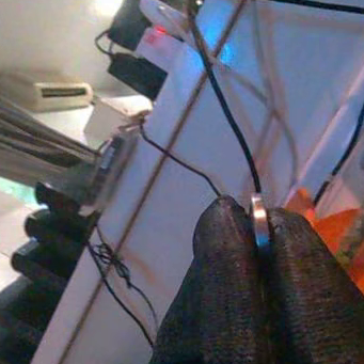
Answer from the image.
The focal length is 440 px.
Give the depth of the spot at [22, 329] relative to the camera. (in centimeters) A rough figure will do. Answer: 66 cm.
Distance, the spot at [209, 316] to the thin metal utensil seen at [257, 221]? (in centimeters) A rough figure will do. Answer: 3 cm.
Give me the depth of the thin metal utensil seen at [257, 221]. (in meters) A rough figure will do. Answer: 0.08 m.
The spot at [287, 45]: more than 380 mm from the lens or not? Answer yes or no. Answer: Yes.
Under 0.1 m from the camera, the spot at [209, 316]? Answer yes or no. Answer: Yes.
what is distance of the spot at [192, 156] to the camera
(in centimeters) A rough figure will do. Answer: 52 cm.
